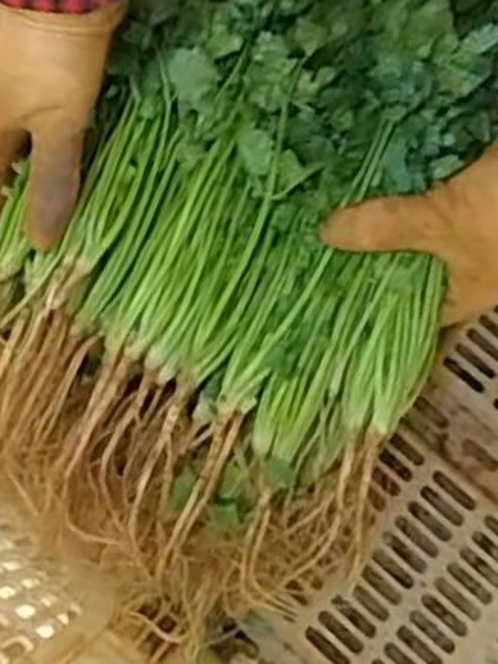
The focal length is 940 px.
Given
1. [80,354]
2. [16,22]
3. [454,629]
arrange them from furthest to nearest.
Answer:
[454,629] → [80,354] → [16,22]

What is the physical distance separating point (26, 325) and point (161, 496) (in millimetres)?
111

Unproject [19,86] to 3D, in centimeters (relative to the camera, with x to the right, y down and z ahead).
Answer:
(-10.5, -11.1, 41.9)

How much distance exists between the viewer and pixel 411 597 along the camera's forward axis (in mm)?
515

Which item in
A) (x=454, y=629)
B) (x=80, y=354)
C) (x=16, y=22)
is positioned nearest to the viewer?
(x=16, y=22)

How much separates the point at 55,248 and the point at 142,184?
5.6 centimetres

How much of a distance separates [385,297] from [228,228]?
3.35 inches

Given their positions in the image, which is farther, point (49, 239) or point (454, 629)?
point (454, 629)

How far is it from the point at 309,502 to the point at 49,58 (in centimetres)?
24.8

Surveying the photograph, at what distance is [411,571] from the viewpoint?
0.519m

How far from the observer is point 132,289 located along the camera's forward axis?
462 millimetres

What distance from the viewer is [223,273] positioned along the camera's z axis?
0.470 m

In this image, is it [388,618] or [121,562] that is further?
[388,618]

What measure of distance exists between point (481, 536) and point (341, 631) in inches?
3.80

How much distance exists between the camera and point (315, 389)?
0.463 meters

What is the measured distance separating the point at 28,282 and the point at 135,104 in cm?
10.1

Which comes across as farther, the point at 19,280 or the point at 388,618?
the point at 388,618

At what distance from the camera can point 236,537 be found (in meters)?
0.462

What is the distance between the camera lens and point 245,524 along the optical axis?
46.7 cm

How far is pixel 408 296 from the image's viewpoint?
1.507ft

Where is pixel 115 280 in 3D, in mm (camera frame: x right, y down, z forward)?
(-66, -25, 461)

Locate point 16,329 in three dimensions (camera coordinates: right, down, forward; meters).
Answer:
(-0.109, -0.001, 0.435)

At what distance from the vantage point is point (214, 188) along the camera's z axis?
1.550 ft
